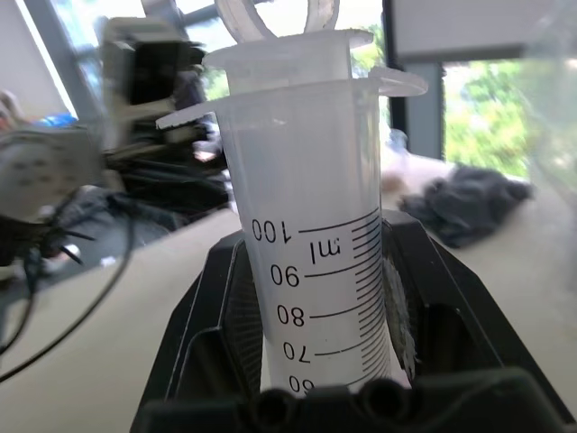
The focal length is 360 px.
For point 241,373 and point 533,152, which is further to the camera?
point 533,152

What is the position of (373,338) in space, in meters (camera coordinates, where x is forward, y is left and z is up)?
(0.084, -0.022, -0.029)

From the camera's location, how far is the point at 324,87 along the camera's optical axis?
0.067 meters

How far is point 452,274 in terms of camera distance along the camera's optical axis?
6.8 cm

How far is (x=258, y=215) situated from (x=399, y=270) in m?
0.032

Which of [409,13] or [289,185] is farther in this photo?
[409,13]

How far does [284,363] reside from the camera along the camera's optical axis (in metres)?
0.089

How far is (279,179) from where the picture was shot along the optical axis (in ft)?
0.236

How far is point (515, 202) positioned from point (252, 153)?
1.715 ft

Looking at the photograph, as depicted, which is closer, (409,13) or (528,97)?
(528,97)

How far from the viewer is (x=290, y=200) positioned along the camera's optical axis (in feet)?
0.238

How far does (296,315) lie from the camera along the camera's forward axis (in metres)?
0.080

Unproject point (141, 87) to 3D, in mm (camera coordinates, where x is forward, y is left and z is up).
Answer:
(211, 85, 78)

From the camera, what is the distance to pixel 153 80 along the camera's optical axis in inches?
8.34

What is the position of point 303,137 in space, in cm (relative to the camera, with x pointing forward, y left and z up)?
(6.9, -0.4, 1.5)

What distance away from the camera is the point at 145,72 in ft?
0.676

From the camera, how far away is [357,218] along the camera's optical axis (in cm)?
7.4

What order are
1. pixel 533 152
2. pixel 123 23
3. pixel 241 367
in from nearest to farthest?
pixel 241 367, pixel 123 23, pixel 533 152

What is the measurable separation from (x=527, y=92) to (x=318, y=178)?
1.076ft

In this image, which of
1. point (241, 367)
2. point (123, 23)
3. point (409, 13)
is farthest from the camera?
point (409, 13)

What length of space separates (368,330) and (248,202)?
0.041 meters

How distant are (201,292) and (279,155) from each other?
0.031 meters

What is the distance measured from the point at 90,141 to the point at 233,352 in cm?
24.2
